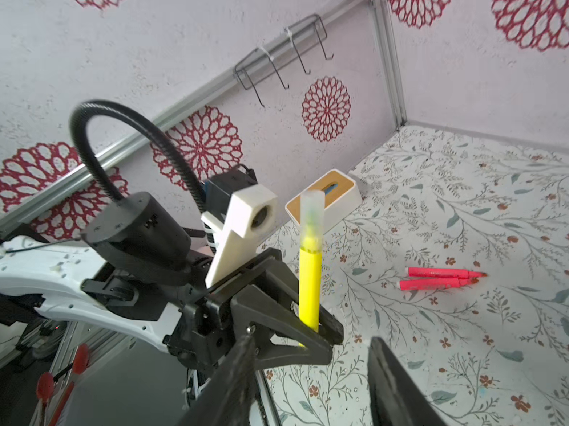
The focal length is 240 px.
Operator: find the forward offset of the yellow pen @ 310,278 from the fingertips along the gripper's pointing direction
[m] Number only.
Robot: 0.06
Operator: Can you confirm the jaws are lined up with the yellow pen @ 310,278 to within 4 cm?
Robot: Yes.
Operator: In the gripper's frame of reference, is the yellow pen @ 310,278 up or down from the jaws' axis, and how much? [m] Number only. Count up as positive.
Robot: -0.02
